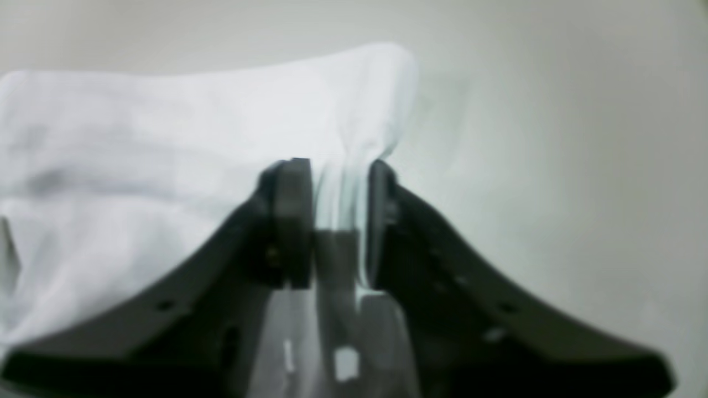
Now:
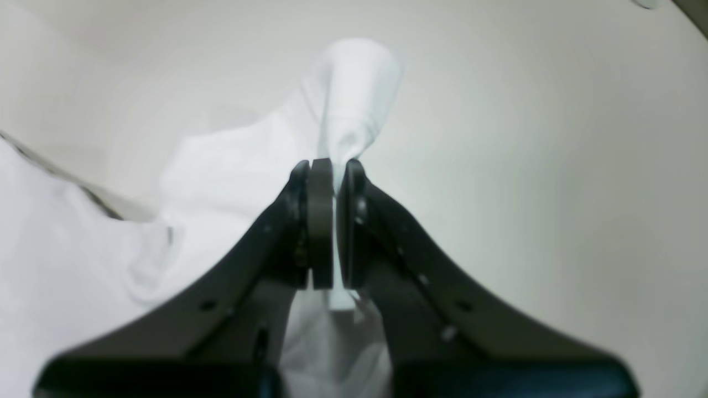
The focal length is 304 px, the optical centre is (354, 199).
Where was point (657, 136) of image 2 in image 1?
out of view
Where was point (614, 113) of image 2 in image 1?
out of view
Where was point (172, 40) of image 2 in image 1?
out of view
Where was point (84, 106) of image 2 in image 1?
out of view
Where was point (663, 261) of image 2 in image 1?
out of view
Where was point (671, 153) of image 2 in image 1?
out of view
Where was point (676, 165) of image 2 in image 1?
out of view
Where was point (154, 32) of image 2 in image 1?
out of view
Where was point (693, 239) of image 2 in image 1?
out of view
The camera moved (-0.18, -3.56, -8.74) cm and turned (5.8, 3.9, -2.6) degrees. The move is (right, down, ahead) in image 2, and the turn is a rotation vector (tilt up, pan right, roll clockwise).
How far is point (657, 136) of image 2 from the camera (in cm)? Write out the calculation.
In image 1: out of view, so can't triangulate
Estimated depth ≈ 24.9 cm
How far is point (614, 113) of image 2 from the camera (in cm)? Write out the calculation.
In image 1: out of view, so can't triangulate
Estimated depth ≈ 24.9 cm
